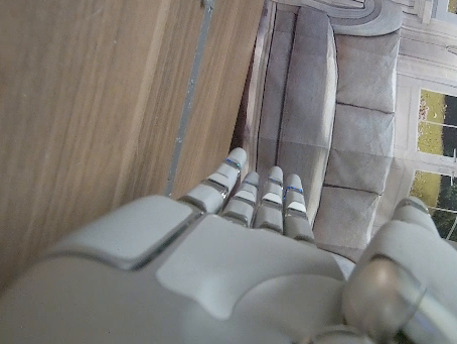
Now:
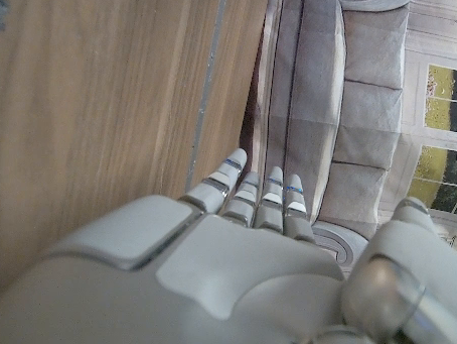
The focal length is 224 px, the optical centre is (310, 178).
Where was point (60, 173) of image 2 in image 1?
out of view
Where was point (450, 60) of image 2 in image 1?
[442, 85]
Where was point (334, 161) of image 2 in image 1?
[326, 185]
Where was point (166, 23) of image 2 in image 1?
[131, 53]
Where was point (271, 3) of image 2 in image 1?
[262, 25]
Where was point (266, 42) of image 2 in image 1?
[256, 64]
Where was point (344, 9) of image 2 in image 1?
[336, 33]
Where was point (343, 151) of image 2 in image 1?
[335, 175]
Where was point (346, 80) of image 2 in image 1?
[338, 103]
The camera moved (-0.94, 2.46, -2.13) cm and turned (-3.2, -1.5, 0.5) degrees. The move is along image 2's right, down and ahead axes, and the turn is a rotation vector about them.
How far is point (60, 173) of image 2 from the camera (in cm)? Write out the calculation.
Match in image 1: out of view, so can't triangulate
Depth ≈ 12.2 cm
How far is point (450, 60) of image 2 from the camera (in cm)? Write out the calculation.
Match in image 1: (442, 85)
Lens distortion: small, but non-square pixels can throw off triangulation
Depth ≈ 57.9 cm
